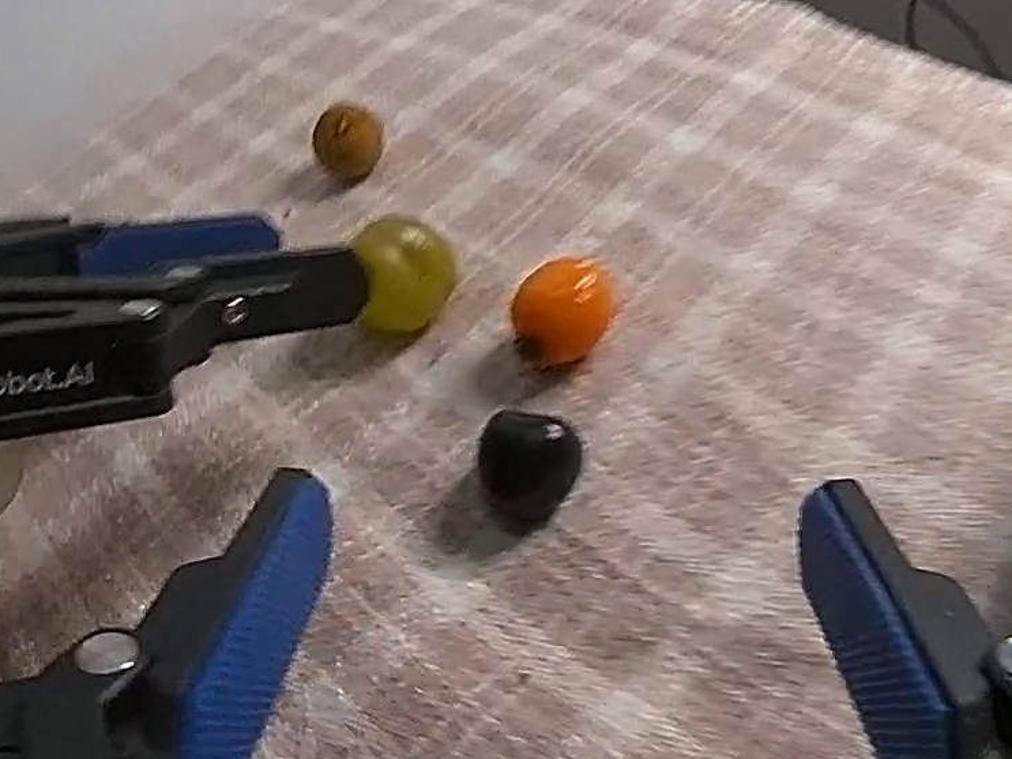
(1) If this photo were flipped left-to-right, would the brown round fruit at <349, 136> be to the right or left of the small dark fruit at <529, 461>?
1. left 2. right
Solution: 2
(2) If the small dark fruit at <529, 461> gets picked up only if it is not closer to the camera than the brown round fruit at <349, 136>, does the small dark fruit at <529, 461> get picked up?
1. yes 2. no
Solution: 2
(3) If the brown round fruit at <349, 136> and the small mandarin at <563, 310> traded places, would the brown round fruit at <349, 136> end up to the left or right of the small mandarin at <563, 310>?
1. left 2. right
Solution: 2
